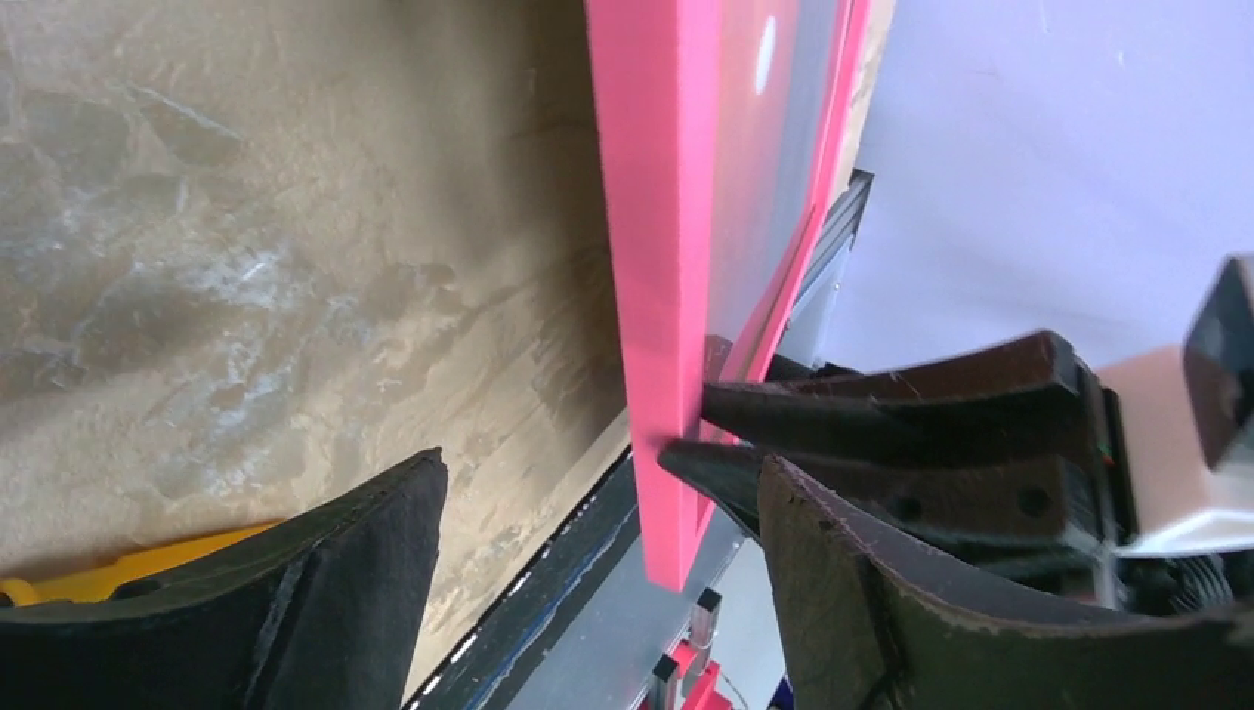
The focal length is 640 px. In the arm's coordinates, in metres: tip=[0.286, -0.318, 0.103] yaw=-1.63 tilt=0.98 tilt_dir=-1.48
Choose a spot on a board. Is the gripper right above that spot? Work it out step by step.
Board: at (306, 289)
Spot straight below the gripper: (355, 329)
Offset right in the image ≈ -0.009 m
Offset up in the image ≈ 0.020 m
Image right, in the arm's axes = (cos(yaw), sin(yaw)) = (cos(-1.63), sin(-1.63)) = (-0.059, -0.998)
Image up, in the arm's axes = (-sin(yaw), cos(yaw)) = (0.998, -0.059)
Move = offset right × image right + offset up × image up = -0.009 × (-0.059, -0.998) + 0.020 × (0.998, -0.059) = (0.020, 0.008) m
Target = tip + move = (0.286, -0.318) + (0.020, 0.008) = (0.306, -0.310) m
Length of the move = √(0.020² + 0.008²) = 0.022 m
Lined up (within 0.02 m)? 0.022 ≥ 0.02, so no
